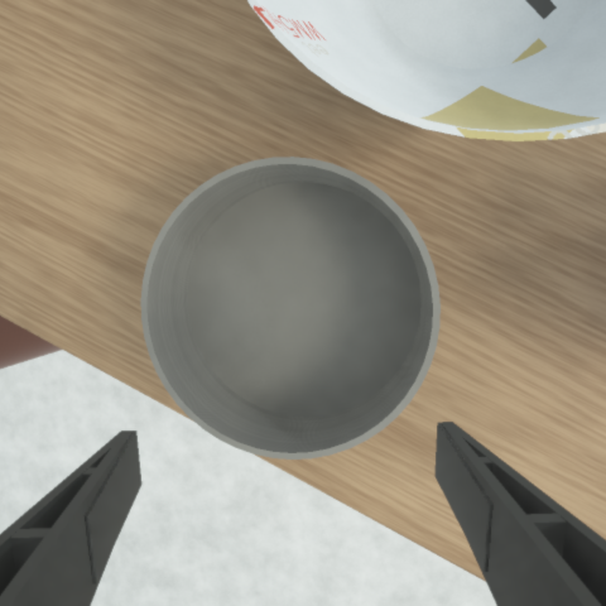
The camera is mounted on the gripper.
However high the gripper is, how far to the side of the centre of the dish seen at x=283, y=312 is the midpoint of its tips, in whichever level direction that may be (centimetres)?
approx. 3.5 cm
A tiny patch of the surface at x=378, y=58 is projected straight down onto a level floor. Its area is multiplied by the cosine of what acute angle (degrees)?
approx. 58 degrees
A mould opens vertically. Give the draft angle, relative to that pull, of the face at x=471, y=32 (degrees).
approx. 90 degrees
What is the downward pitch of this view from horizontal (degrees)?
approx. 79 degrees
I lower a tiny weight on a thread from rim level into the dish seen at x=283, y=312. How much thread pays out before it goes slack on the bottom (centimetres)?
approx. 4.1 cm
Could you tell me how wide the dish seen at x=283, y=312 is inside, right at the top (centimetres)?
approx. 11.3 cm
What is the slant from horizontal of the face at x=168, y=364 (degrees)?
approx. 89 degrees
